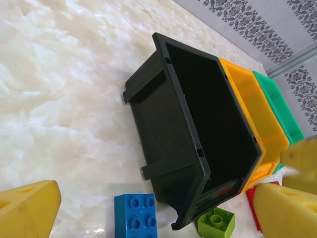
What's the approach distance from the fingertips to the green bin at <280, 106>?
[A] 8.6 inches
[B] 12.4 inches
[B] 12.4 inches
What's the approach distance from the fingertips to the green brick at <217, 222>?
[A] 13.4 inches
[B] 1.4 inches
[C] 6.4 inches
[D] 3.0 inches
[D] 3.0 inches
What's the approach distance from the fingertips to the blue brick at <136, 215>?
[A] 3.5 inches
[B] 1.7 inches
[B] 1.7 inches
Tell me the horizontal and vertical moves to align the end effector with the blue brick at <136, 215>.
[A] 0.7 inches to the left, 2.8 inches up
[B] 0.7 inches to the left, 2.8 inches down
[B] 0.7 inches to the left, 2.8 inches down
Is the gripper to the left of the green brick at <217, 222> in the image?
[A] Yes
[B] No
[A] Yes
Looking at the image, does the green bin at <280, 106> sit to the right of the end effector?
[A] Yes
[B] No
[A] Yes
